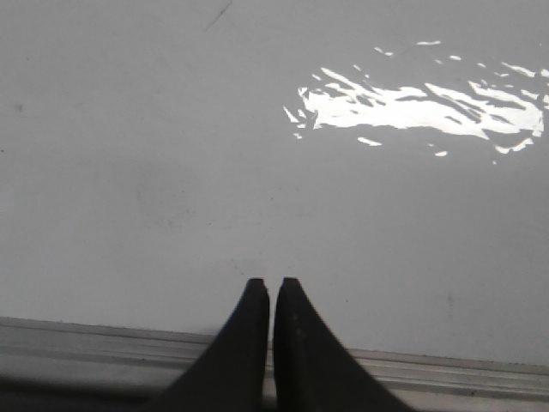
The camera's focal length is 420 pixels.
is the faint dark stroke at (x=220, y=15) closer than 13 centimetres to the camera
nope
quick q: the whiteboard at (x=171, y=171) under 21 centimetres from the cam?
yep
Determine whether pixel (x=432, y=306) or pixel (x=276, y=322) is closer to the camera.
Pixel (x=276, y=322) is the nearer one.
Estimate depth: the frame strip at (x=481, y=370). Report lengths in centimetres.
The depth is 15.2 centimetres.
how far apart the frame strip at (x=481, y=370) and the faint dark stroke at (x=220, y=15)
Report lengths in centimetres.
I get 17.0 centimetres.
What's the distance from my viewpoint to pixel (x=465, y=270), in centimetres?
16.0 centimetres or so.
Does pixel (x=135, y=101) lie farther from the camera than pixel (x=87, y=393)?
yep
